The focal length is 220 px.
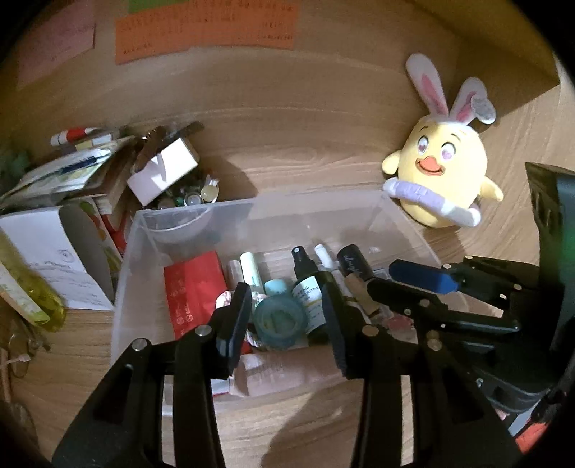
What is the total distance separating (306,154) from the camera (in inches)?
12.10

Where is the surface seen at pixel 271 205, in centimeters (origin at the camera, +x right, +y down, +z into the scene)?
(-1.5, -2.6, 20.4)

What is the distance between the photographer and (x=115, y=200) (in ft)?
0.53

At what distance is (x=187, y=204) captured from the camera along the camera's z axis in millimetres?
211

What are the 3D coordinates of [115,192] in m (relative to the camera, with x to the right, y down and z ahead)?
(-0.162, -0.038, 0.161)

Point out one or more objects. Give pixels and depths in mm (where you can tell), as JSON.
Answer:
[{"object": "red packet", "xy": [194, 292], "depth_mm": 169}, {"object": "clear plastic bin", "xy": [402, 219]}, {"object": "yellow-green bottle", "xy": [28, 288]}, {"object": "teal tape roll", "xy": [278, 322], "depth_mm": 157}]

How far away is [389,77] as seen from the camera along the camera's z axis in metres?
0.24

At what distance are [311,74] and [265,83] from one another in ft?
0.20

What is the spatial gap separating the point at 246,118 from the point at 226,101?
0.114ft

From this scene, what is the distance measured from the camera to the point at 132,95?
16.8 centimetres

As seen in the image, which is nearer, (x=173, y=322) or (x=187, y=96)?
(x=173, y=322)

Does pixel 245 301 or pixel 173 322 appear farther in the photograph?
pixel 173 322

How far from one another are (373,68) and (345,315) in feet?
1.04

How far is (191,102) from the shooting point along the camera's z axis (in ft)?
0.68

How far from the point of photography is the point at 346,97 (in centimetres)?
25.9

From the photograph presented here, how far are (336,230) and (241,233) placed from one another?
0.11 m

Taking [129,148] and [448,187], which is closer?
[129,148]

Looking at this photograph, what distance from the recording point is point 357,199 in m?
0.23
